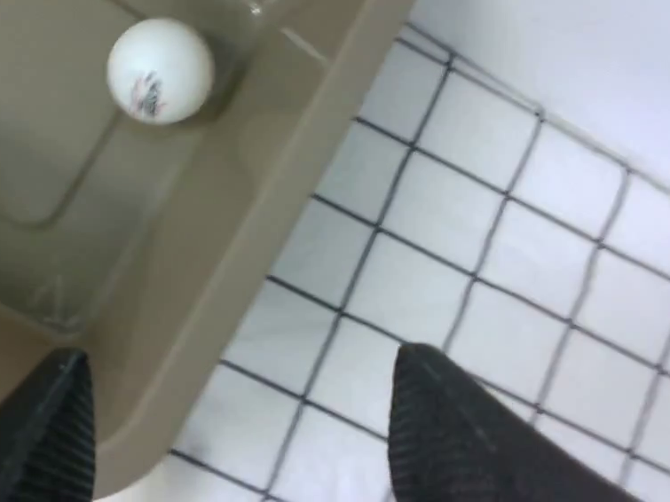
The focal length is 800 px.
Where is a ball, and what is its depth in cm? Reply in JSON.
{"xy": [158, 68], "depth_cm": 29.2}
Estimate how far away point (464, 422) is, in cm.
9.0
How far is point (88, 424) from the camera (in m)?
0.111
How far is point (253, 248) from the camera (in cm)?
23.5
